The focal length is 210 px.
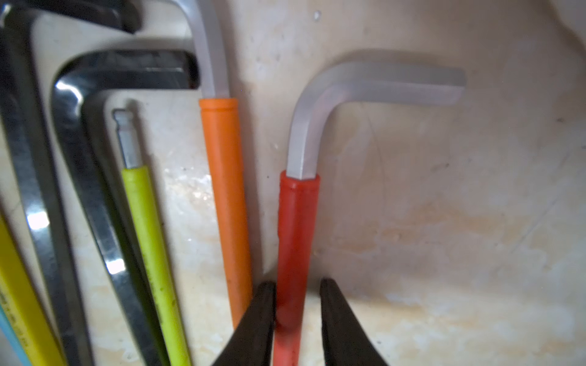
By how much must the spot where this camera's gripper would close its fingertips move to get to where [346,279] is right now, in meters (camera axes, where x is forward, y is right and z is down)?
(0.001, 0.024, -0.007)

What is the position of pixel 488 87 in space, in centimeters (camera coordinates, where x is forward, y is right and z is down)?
(7.0, 6.6, -2.9)

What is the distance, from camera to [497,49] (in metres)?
0.066

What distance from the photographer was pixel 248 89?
0.230 ft

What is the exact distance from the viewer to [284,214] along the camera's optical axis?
0.074 meters

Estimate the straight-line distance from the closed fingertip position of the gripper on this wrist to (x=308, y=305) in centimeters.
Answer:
1.1

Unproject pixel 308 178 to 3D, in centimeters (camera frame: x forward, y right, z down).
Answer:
(7.1, 0.5, 0.0)

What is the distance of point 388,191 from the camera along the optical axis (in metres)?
0.082

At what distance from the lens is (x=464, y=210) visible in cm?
8.5

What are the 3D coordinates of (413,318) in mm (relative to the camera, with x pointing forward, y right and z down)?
(104, 61, 66)

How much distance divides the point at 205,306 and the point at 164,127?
8.1cm

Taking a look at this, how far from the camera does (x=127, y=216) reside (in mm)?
84

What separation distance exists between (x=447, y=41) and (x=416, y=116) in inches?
0.88

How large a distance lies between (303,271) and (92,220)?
82 mm

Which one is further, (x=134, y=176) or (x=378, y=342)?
(x=378, y=342)

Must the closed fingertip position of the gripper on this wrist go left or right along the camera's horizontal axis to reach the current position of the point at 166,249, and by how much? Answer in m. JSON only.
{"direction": "left", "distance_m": 0.057}

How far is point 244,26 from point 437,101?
0.065m

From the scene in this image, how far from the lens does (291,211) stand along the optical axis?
7.2cm

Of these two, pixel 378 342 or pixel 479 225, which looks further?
pixel 378 342

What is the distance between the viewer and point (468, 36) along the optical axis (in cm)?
6.5

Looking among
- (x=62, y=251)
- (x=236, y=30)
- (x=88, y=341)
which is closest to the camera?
(x=236, y=30)

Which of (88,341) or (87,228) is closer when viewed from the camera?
(87,228)

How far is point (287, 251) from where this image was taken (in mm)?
77

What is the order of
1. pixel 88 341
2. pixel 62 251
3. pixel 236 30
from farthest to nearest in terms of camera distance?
pixel 88 341 > pixel 62 251 > pixel 236 30

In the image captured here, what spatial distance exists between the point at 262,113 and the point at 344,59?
0.104 feet

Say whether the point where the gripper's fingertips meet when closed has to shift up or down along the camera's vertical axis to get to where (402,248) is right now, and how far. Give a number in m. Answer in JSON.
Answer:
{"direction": "up", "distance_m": 0.022}
